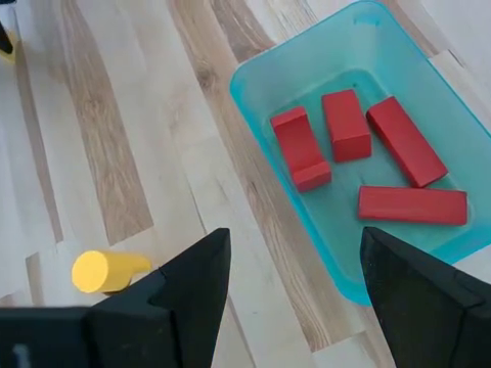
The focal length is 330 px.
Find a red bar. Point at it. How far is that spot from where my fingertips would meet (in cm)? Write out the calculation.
Where the fingertips would meet: pixel (298, 241), depth: about 10.9 cm
Red bar: pixel (422, 168), depth: about 24.8 cm
Ahead = object depth - fingertip depth = 24.8 - 10.9 = 13.9 cm
Right of the fingertips: about 10.7 cm
Down from the fingertips: about -3.2 cm
Distance = sqrt(ahead^2 + right^2 + down^2) = sqrt(13.9^2 + 10.7^2 + (-3.2)^2) = 17.8 cm
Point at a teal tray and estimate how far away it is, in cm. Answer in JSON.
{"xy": [355, 52], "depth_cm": 28.2}
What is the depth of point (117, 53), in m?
0.359
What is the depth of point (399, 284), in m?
0.079
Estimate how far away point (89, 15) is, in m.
0.383
